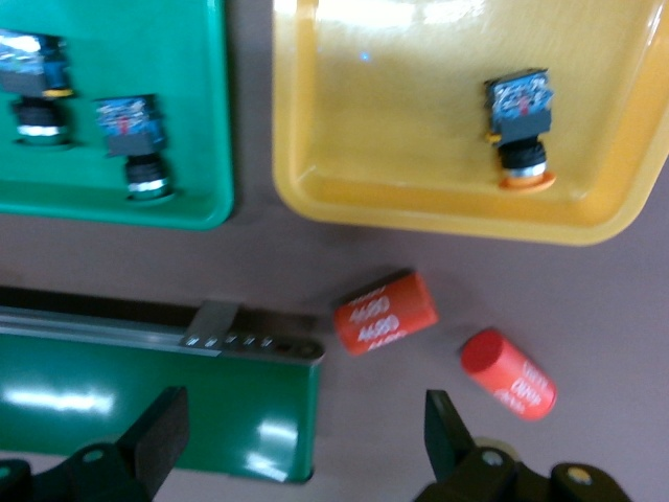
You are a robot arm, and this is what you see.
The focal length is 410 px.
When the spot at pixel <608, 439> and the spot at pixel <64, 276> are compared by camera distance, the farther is the spot at pixel <608, 439>.
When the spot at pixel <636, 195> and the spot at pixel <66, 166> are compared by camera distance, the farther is the spot at pixel <66, 166>.
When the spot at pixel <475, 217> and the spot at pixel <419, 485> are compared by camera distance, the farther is the spot at pixel <419, 485>.
